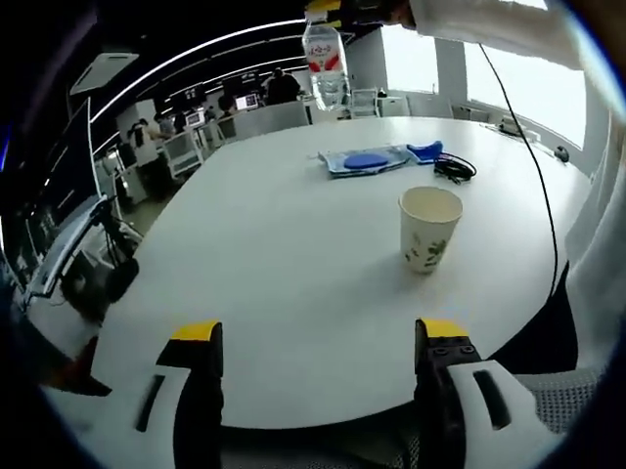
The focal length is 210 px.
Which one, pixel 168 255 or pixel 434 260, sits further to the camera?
pixel 168 255

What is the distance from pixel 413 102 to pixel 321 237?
5.013 ft

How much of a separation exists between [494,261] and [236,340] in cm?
33.0

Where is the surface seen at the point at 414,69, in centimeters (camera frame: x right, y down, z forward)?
(168.0, -287.5, 250.1)

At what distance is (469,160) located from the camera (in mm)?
456

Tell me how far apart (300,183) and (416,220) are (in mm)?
304

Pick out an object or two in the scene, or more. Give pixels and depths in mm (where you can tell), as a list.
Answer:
- paper cup (427, 229): 170 mm
- white table (274, 244): 290 mm
- blue pouch (365, 160): 459 mm
- clear water bottle (324, 66)
- black cable coil (454, 169)
- thin black cord (543, 184)

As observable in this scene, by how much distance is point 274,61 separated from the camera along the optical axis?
3.80 metres

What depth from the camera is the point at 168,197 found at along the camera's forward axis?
103.00 inches

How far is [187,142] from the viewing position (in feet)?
6.95

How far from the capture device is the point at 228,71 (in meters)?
3.52

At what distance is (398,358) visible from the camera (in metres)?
0.15

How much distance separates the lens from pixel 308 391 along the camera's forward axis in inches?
5.36

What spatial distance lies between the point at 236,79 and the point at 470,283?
375.0 centimetres

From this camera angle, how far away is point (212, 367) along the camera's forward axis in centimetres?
6.5

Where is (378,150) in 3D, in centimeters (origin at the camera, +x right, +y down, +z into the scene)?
(16.0, -22.2, 51.5)

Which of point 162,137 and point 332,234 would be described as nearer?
point 332,234

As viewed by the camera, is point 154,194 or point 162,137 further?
point 154,194
